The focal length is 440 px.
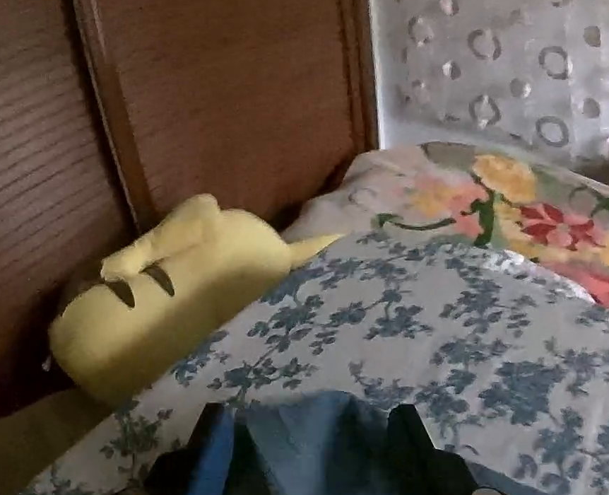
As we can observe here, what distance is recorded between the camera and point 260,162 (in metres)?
0.969

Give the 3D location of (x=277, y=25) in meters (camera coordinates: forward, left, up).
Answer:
(0.888, 0.058, 0.493)

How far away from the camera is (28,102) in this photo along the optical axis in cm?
54.0

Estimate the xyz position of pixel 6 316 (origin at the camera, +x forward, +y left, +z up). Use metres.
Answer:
(0.579, 0.472, -0.091)

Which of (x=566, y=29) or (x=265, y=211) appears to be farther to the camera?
(x=566, y=29)

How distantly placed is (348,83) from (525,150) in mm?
1243

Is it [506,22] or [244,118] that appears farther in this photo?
[506,22]

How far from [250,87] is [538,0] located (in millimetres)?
1515

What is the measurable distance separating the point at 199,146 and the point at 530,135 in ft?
5.565

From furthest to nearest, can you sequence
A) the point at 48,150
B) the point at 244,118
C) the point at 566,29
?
the point at 566,29, the point at 244,118, the point at 48,150

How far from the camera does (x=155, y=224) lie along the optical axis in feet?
2.561

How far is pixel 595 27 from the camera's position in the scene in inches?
55.72

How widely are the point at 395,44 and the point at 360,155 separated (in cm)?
122.9

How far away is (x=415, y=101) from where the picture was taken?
221.4 centimetres

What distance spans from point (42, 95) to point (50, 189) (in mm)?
149

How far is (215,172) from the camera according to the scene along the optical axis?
0.873 metres

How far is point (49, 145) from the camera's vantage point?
0.585 m

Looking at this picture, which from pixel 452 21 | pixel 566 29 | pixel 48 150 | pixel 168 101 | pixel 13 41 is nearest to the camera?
pixel 13 41

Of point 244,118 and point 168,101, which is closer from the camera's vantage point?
point 168,101

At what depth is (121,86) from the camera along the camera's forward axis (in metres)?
0.653

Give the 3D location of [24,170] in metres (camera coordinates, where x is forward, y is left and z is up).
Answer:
(0.561, 0.416, 0.132)

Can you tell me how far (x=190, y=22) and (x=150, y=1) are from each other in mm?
96

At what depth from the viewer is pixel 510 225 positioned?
107.7 centimetres
